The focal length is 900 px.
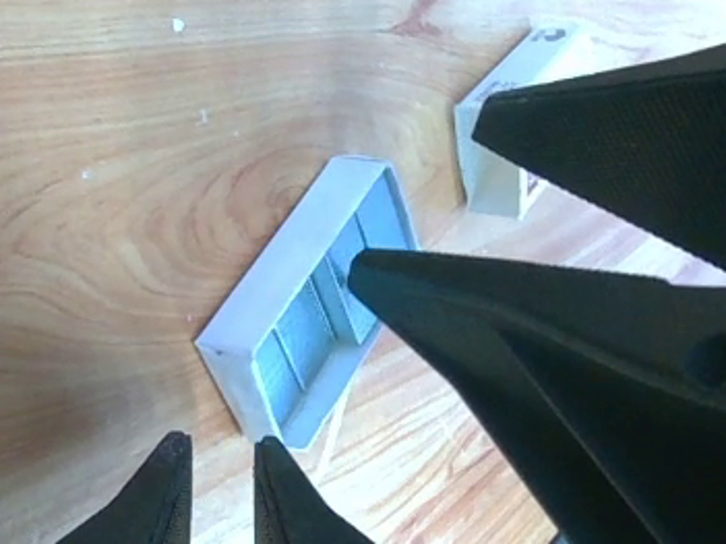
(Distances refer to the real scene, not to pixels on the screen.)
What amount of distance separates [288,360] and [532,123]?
0.068m

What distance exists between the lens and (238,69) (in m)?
0.162

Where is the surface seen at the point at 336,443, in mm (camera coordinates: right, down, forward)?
(-7, 41, 212)

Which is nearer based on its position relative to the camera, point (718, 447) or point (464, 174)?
point (718, 447)

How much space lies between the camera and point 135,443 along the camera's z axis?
15.0 cm

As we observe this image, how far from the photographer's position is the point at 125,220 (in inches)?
5.58

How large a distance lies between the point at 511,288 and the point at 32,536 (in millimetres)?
84

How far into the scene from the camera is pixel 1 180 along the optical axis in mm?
120

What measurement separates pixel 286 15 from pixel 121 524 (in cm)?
10.8

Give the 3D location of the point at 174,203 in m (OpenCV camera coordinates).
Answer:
(-0.033, -0.012, 0.152)

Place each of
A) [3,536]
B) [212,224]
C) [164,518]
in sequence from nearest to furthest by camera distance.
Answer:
[164,518]
[3,536]
[212,224]

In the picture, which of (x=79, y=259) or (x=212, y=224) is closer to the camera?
(x=79, y=259)

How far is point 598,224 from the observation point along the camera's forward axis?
1.184ft

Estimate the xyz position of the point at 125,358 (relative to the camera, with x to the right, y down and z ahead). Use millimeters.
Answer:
(-40, 14, 146)

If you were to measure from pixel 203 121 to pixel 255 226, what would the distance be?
25mm

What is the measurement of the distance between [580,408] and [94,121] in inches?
3.41

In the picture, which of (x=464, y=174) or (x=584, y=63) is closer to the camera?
(x=464, y=174)

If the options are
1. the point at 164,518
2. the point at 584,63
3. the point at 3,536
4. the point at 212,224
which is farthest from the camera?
the point at 584,63

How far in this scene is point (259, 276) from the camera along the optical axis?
0.170m

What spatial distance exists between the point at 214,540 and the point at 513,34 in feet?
0.542

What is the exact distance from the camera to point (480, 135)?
0.199 m

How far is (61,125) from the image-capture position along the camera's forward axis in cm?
12.8

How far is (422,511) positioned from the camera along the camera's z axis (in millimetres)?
261
